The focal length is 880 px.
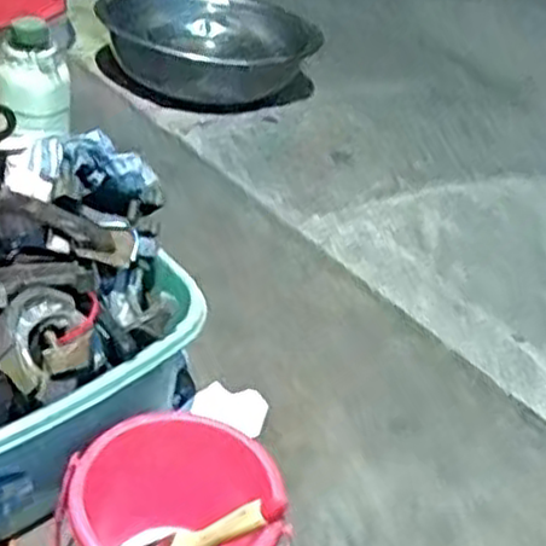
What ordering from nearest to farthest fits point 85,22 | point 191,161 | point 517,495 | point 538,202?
point 517,495
point 191,161
point 538,202
point 85,22

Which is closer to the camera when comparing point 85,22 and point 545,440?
point 545,440

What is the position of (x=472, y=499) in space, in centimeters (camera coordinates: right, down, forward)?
(18.1, 20.6, 81.3)

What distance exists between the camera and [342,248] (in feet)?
3.71

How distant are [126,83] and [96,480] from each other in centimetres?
92.1

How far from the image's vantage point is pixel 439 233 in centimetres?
121.4

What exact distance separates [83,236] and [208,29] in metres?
0.92

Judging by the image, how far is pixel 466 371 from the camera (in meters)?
0.96

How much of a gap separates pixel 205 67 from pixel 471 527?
850 millimetres

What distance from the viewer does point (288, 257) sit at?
3.580ft

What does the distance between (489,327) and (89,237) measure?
1.780 feet

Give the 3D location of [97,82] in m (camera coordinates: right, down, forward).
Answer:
(-0.298, -0.323, 1.487)

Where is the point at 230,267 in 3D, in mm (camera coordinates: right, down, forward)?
(-51, -6, 1045)

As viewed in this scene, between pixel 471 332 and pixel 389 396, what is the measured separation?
0.18m

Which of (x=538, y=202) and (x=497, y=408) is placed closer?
(x=497, y=408)

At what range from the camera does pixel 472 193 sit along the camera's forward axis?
4.385 ft

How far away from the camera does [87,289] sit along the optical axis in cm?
70.2

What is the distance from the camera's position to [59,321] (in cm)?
68.0

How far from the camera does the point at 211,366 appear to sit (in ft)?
2.94

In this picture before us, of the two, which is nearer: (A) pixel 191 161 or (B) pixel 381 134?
(A) pixel 191 161

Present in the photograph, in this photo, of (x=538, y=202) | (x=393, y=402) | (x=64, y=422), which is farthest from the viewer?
(x=538, y=202)

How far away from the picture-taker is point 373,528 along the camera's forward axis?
77.7 centimetres

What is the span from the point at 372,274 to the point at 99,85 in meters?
0.65
